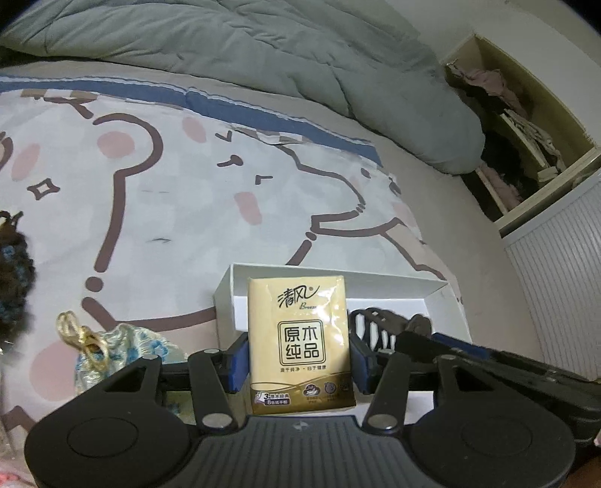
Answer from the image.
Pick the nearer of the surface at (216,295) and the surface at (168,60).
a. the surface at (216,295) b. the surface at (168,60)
a.
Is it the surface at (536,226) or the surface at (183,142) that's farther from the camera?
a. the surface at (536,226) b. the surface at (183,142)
a.
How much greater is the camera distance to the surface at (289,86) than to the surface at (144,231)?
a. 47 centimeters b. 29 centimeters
b.
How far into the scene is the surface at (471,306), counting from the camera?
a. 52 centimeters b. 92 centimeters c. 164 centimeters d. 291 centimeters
a.
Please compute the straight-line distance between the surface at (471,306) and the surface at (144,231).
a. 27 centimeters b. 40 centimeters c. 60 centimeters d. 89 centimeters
c.
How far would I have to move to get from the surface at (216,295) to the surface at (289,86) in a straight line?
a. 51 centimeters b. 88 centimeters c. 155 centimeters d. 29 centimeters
a.
